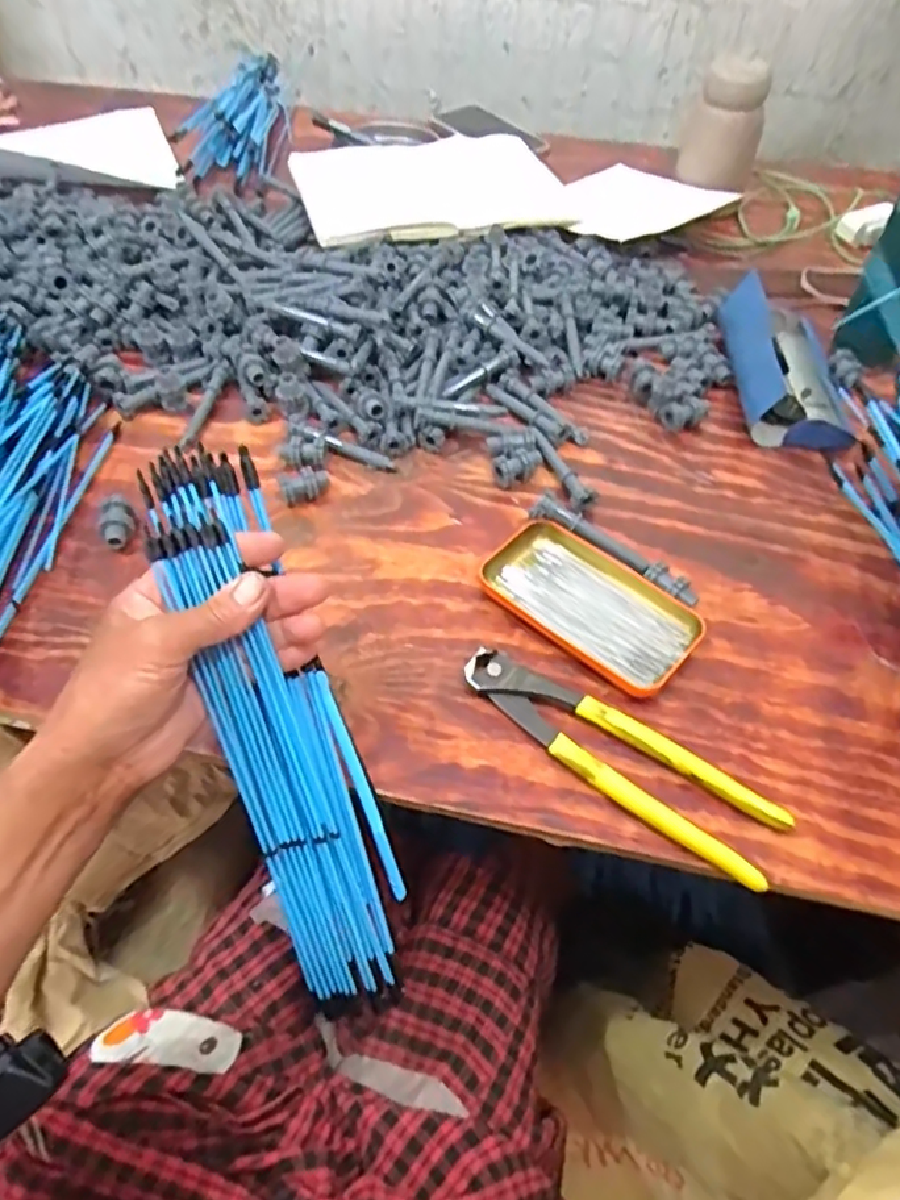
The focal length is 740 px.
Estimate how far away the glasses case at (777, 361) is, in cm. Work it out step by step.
Opposite edges: (750, 271), (815, 452)
Real size ≈ 16.2 cm
Apparent size = √((815 − 750)² + (452 − 271)²) = 192 px
Depth = focal length × real size ÷ apparent size = 740 × 16.2 ÷ 192 = 62.4 cm
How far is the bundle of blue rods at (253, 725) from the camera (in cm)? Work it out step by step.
Opposite edges: (178, 449), (379, 991)
Real size ≈ 32.7 cm
Apparent size = √((379 − 178)² + (991 − 449)²) = 578 px
Depth = focal length × real size ÷ apparent size = 740 × 32.7 ÷ 578 = 41.9 cm
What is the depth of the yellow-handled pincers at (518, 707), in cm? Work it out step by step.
Opposite edges: (470, 686), (760, 872)
Real size ≈ 20.2 cm
Apparent size = √((760 − 470)² + (872 − 686)²) = 345 px
Depth = focal length × real size ÷ apparent size = 740 × 20.2 ÷ 345 = 43.3 cm
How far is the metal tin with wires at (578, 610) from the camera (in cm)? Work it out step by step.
Opposite edges: (501, 546), (681, 666)
Real size ≈ 14.6 cm
Apparent size = √((681 − 501)² + (666 − 546)²) = 216 px
Depth = focal length × real size ÷ apparent size = 740 × 14.6 ÷ 216 = 50.0 cm
